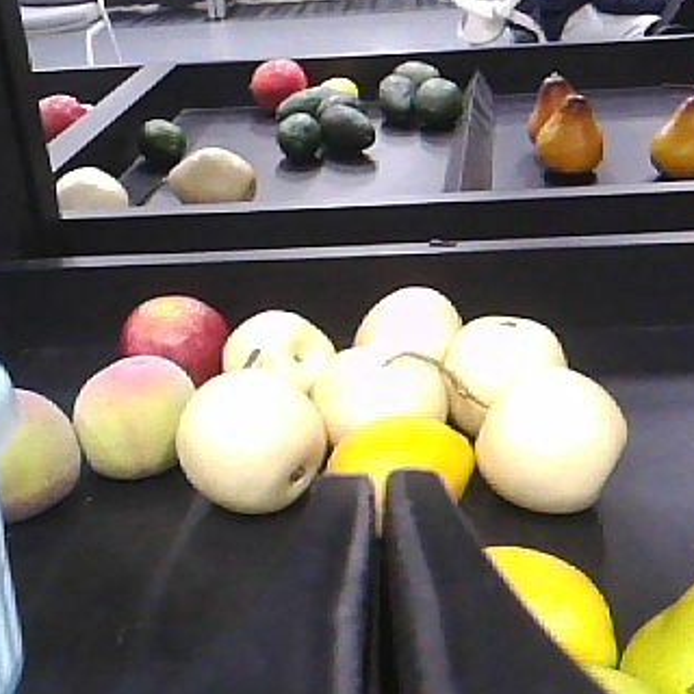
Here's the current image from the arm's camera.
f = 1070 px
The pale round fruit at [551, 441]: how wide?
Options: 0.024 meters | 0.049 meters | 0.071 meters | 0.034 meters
0.071 meters
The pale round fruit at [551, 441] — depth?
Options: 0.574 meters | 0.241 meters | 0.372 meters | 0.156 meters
0.574 meters
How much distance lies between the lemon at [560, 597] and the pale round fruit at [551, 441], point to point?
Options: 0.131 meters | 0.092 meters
0.131 meters
